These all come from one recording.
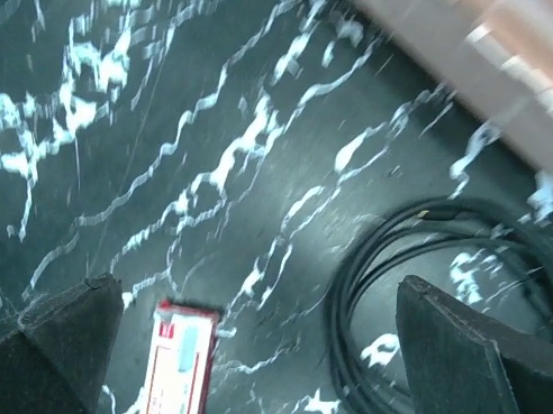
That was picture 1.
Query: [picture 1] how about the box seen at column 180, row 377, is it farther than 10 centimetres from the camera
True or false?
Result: True
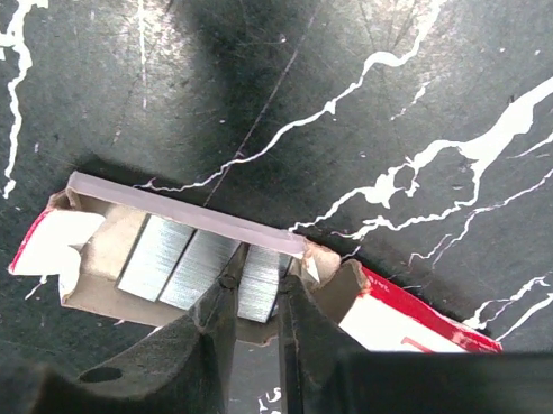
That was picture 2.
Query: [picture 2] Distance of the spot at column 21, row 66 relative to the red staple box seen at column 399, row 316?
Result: Roughly 12.3 centimetres
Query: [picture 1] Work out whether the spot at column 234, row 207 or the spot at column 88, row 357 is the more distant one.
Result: The spot at column 234, row 207
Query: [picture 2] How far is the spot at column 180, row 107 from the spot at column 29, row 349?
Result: Roughly 10.9 centimetres
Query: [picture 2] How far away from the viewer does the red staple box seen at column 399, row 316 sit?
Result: Roughly 14.6 centimetres
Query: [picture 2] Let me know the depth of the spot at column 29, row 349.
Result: Roughly 17.1 centimetres
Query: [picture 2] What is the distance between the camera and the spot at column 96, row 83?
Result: Roughly 12.2 centimetres
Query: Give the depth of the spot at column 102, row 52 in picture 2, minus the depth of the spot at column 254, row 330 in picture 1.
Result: -18.6 centimetres
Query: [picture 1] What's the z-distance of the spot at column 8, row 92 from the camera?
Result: Roughly 31.6 centimetres
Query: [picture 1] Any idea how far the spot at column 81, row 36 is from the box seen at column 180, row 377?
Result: Roughly 22.3 centimetres
